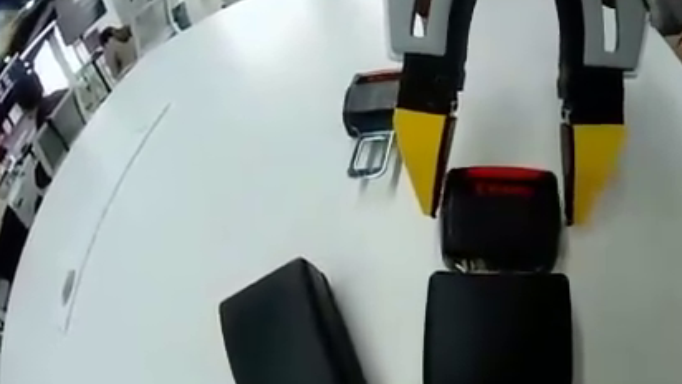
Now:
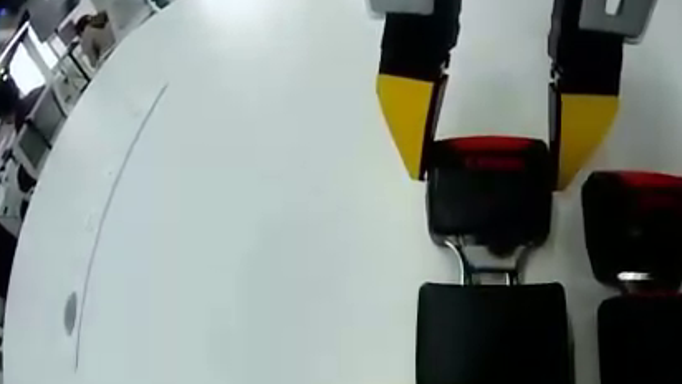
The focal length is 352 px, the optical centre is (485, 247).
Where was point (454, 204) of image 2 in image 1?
moved
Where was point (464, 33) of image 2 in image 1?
hidden
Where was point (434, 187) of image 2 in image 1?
moved
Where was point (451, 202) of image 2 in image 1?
moved
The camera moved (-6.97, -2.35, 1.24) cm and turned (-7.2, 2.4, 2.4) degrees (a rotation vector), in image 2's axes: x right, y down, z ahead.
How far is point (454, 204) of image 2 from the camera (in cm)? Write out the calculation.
Same point in image 1: it moved, so can't triangulate
Estimated depth ≈ 13.7 cm
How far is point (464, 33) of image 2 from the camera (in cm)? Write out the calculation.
Same point in image 1: hidden, so can't triangulate
Estimated depth ≈ 21.1 cm
